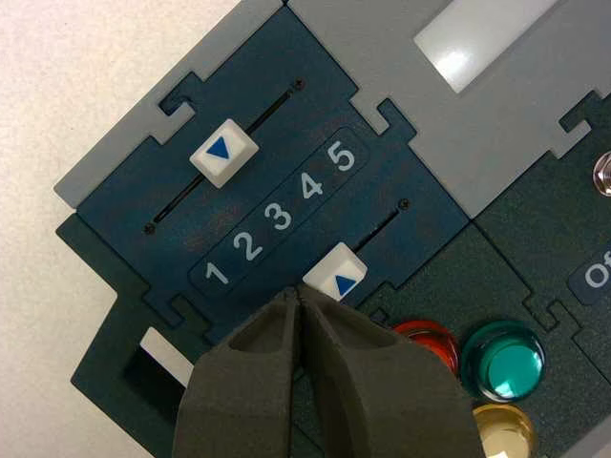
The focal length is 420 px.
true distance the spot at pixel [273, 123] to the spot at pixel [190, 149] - 3.0 cm
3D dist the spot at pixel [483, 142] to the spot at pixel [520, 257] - 4.5 cm
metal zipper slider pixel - Not found
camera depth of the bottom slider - 14.3 cm
